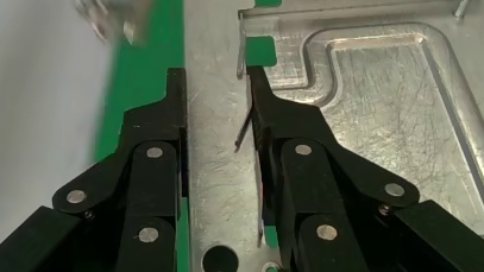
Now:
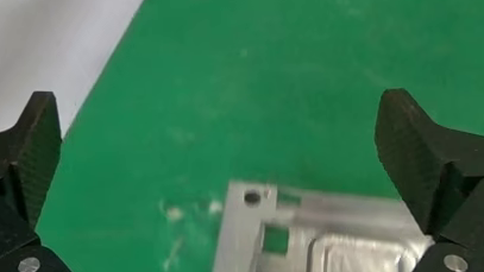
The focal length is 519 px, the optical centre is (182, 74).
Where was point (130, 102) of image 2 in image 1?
hidden
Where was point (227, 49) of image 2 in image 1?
hidden
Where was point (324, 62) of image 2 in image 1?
hidden
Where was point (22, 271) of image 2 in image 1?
on the gripper
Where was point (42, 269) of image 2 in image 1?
on the gripper
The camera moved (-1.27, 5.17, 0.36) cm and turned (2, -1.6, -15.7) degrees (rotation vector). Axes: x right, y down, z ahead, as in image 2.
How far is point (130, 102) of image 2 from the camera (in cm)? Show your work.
In image 1: hidden, so can't triangulate
Estimated depth: about 32.7 cm
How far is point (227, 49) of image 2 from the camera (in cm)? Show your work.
In image 1: hidden, so can't triangulate
Estimated depth: about 34.2 cm
